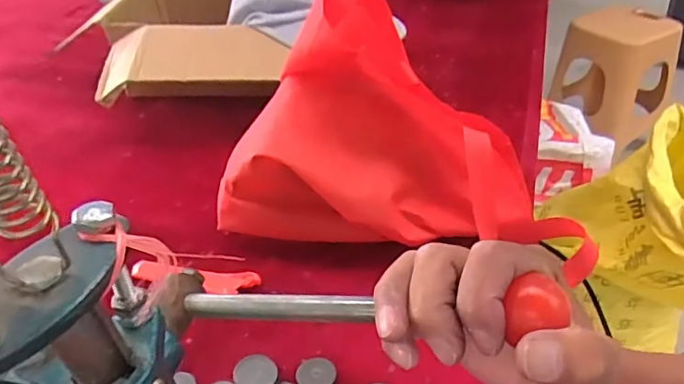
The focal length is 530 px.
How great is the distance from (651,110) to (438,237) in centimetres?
167.9

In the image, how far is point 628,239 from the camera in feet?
2.979

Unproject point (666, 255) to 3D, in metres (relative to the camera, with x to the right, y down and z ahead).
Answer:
(0.522, 0.102, 0.798)

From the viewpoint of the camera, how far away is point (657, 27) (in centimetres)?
168.0

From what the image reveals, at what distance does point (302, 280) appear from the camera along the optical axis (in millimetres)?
544

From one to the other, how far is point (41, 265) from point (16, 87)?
0.893 meters

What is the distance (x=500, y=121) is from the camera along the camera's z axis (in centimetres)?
77.5

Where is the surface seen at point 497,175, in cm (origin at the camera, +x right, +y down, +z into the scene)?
(15.4, -1.6, 51.2)

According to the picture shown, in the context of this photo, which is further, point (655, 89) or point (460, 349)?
point (655, 89)

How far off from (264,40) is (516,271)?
61.2 centimetres

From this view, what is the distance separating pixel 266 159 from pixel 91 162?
35.0 centimetres

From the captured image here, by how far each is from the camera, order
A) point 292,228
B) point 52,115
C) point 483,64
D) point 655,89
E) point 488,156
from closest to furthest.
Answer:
point 488,156 < point 292,228 < point 52,115 < point 483,64 < point 655,89

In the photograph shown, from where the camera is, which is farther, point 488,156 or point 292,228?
point 292,228

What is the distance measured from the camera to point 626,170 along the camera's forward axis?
986 millimetres

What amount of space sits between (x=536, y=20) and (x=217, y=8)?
66.6 cm

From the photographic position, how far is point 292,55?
549mm

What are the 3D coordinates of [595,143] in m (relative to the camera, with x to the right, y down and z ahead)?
(0.668, -0.128, 1.345)

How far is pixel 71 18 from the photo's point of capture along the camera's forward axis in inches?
46.99

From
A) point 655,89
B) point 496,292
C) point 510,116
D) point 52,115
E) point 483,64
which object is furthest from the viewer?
point 655,89

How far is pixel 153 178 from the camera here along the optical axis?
708mm

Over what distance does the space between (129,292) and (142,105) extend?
69.0 cm

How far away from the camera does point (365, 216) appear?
1.717 ft

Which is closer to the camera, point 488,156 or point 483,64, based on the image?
point 488,156
